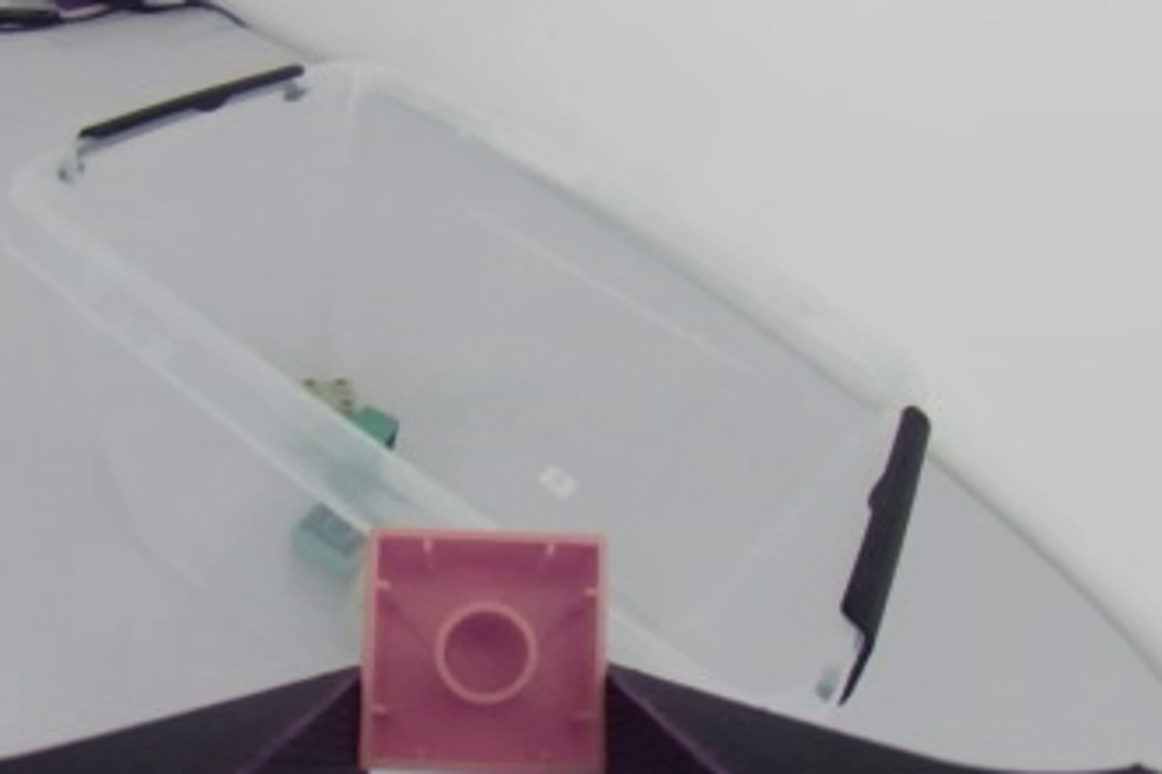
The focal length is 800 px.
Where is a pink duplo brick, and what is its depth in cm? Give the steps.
Location: (481, 632)
Endpoints: (364, 649), (602, 655)
Size in pixels = √((602 − 364)² + (655 − 649)²) = 238 px
True size ≈ 3.1 cm
Distance = focal length × true size / size in pixels = 800 × 3.1 / 238 = 10.4 cm
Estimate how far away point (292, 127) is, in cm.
30.9
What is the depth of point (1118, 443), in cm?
44.0
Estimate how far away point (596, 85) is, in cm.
58.9
